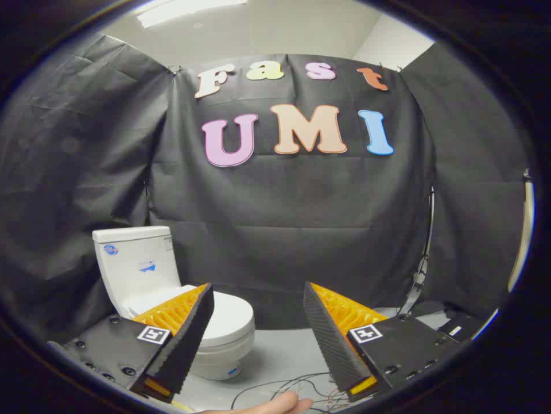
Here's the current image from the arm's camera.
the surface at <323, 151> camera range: 77.6 cm
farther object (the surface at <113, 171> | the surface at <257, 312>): The surface at <257, 312>
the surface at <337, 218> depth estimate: 77.3 cm
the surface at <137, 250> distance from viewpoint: 54.9 cm
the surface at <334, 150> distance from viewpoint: 77.2 cm
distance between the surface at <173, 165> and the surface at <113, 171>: 33.0 cm
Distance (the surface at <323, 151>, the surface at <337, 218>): 33.6 cm
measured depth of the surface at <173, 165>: 84.5 cm
